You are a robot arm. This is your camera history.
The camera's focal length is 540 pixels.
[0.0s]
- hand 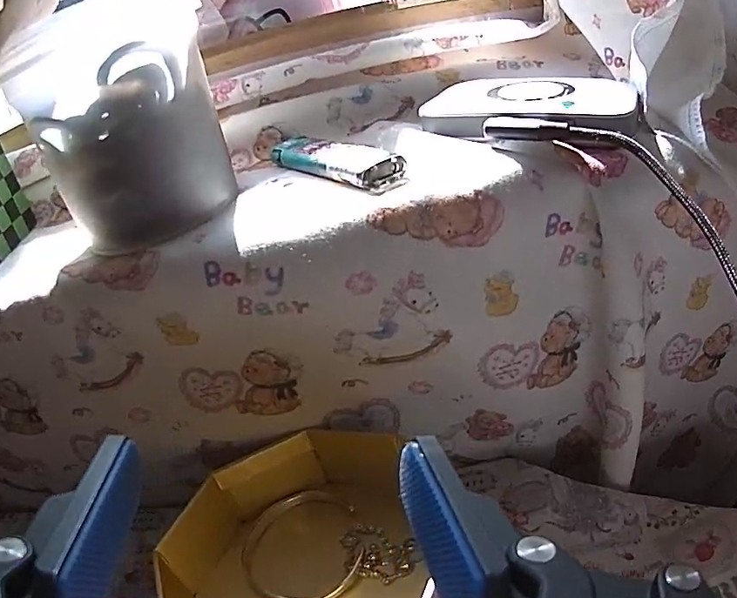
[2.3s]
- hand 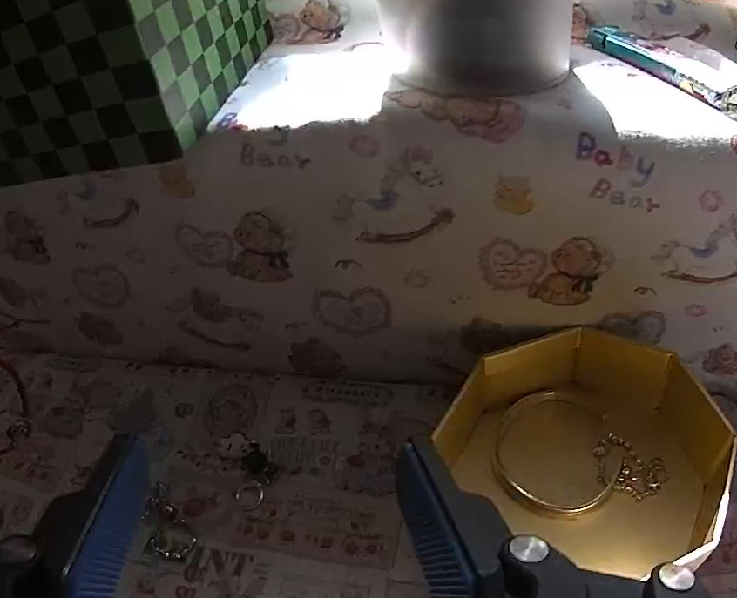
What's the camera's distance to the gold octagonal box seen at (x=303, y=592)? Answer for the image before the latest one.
0.202 metres.
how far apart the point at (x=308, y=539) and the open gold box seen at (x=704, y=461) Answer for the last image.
0.175 metres.
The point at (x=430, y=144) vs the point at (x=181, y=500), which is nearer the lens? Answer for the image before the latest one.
The point at (x=430, y=144).
